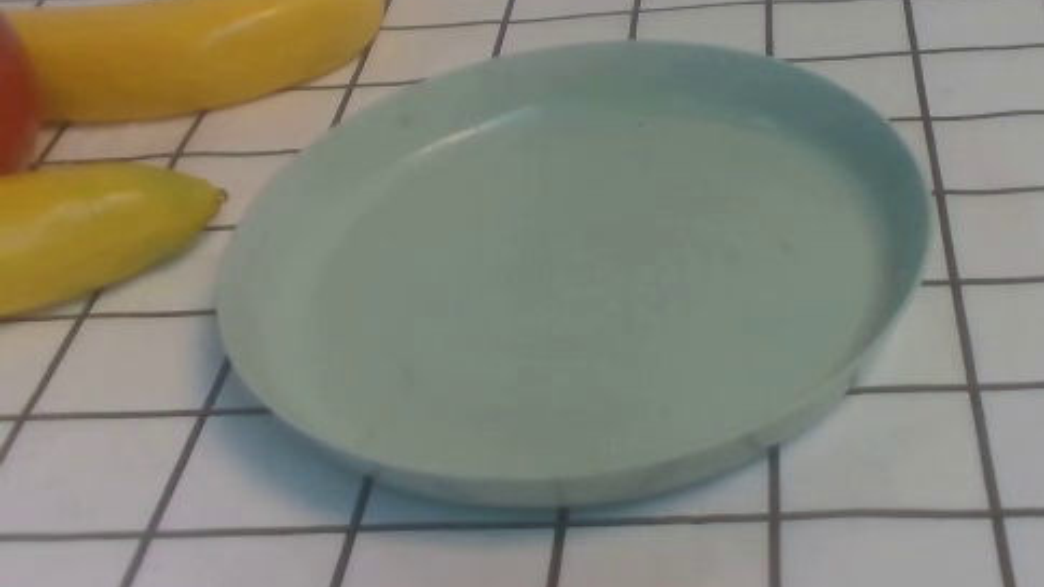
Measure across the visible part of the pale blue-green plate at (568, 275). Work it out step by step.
Real span ≈ 18.8 cm
Edge pixels: (225, 338), (928, 214)
Span in pixels = √((928 − 225)² + (338 − 214)²) = 714 px
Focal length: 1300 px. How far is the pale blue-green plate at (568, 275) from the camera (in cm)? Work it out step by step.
Depth = focal length × real span ÷ span in pixels = 1300 × 18.8 ÷ 714 = 34.2 cm
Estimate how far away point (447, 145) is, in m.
0.425
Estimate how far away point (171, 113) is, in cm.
45.7
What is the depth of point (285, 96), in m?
0.467
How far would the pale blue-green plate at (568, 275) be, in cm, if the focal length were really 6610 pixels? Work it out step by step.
Depth = focal length × real span ÷ span in pixels = 6610 × 18.8 ÷ 714 = 174.0 cm
